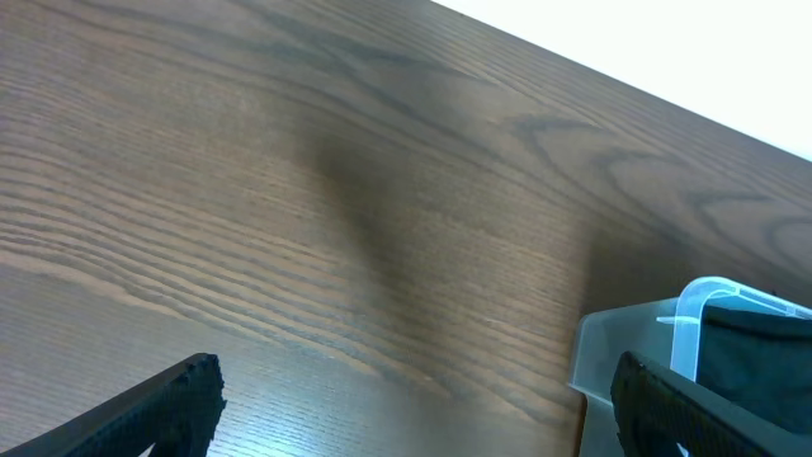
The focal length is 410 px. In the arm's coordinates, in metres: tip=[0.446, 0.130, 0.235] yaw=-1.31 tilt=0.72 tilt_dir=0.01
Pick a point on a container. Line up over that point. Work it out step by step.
Container: at (655, 328)
Going straight down, the gripper lands at: (341, 343)
Gap right in the picture ≈ 0.189 m
Gap up in the picture ≈ 0.013 m
Picture right, in the arm's axes = (cos(yaw), sin(yaw)) = (cos(-1.31), sin(-1.31)) = (0.258, -0.966)
Picture up, in the arm's axes = (-sin(yaw), cos(yaw)) = (0.966, 0.258)
Move = gap right × picture right + gap up × picture up = 0.189 × (0.258, -0.966) + 0.013 × (0.966, 0.258) = (0.061, -0.179) m
Target = tip + move = (0.446, 0.130) + (0.061, -0.179) = (0.507, -0.049) m
Length of the move = √(0.061² + (-0.179)²) = 0.189 m
Lined up before the move (within 0.02 m)? 0.189 ≥ 0.02, so no
